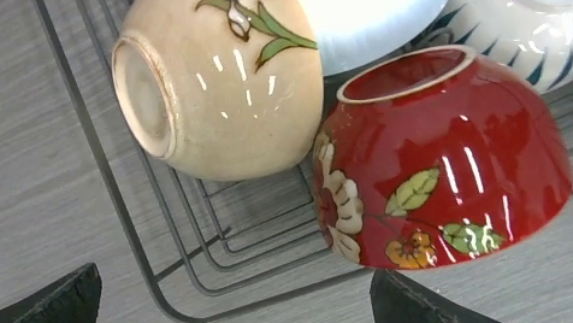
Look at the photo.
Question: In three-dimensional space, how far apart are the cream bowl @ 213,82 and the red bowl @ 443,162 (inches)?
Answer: Close to 3.7 in.

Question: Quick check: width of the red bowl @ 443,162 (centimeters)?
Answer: About 9.9 cm.

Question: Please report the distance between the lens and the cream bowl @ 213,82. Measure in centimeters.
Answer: Its depth is about 19.4 cm.

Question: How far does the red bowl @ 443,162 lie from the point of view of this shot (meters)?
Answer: Looks like 0.173 m.

